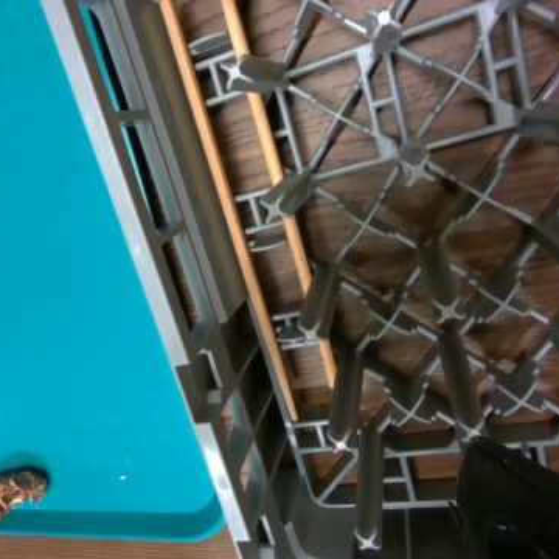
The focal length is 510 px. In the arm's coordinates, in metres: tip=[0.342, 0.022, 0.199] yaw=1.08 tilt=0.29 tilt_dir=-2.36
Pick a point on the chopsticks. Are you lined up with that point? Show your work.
Chopsticks: at (236, 233)
Where the gripper would land: (320, 221)
Gap right in the picture: about -0.043 m
Gap up in the picture: about -0.006 m
Picture right, in the arm's axes = (cos(yaw), sin(yaw)) = (cos(1.08), sin(1.08)) = (0.471, 0.882)
Picture up, in the arm's axes = (-sin(yaw), cos(yaw)) = (-0.882, 0.471)
Move = gap right * picture right + gap up * picture up = -0.043 * (0.471, 0.882) + (-0.006) * (-0.882, 0.471) = (-0.015, -0.041) m
Goal = tip + move = (0.342, 0.022) + (-0.015, -0.041) = (0.327, -0.019) m
Distance to move = sqrt((-0.015)^2 + (-0.041)^2) = 0.044 m
Lined up (within 0.02 m)? 0.044 >= 0.02, so no
